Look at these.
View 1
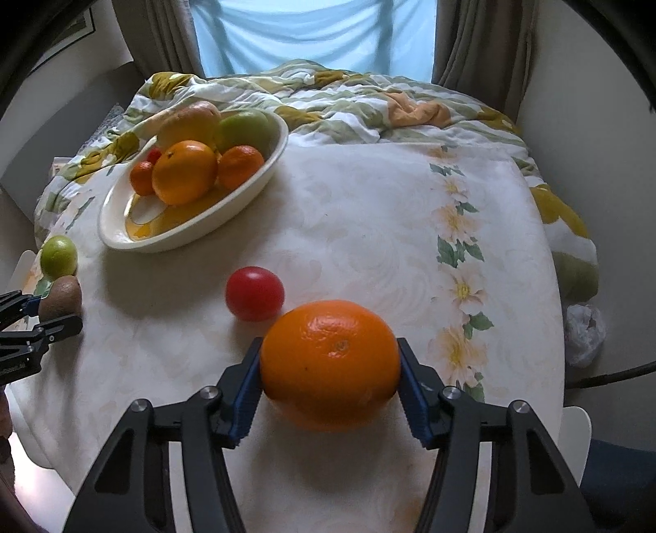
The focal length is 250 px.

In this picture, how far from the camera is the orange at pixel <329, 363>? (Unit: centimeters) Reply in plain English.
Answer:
8.3 cm or so.
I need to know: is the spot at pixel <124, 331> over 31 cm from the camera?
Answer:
No
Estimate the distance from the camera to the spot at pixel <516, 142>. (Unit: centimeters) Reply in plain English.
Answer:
Estimated at 51.9 cm.
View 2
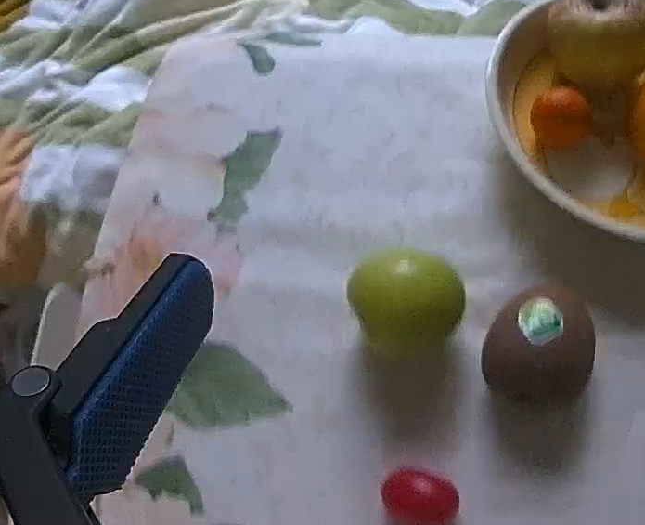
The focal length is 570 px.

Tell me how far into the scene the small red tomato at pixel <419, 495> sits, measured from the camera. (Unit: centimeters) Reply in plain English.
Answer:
That's 23.8 cm.
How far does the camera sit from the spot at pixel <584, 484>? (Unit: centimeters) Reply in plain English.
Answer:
Depth: 24.7 cm.
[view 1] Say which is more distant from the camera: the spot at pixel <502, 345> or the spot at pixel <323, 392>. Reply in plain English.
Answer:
I'd go with the spot at pixel <502, 345>.
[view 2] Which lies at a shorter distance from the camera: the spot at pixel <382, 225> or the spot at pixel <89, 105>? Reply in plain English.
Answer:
Going with the spot at pixel <382, 225>.
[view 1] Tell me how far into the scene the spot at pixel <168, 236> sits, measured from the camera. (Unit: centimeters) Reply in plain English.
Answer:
Estimated at 13.3 cm.
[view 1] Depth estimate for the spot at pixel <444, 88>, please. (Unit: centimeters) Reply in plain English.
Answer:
I'd say 76.3 cm.
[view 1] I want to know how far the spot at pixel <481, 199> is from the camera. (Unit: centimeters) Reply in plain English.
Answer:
Close to 18.1 cm.
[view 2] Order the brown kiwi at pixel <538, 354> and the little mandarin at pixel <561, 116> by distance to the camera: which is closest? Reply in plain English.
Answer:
Should be the brown kiwi.
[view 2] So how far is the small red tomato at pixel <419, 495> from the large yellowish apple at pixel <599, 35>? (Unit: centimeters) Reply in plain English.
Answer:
Approximately 26.3 cm.
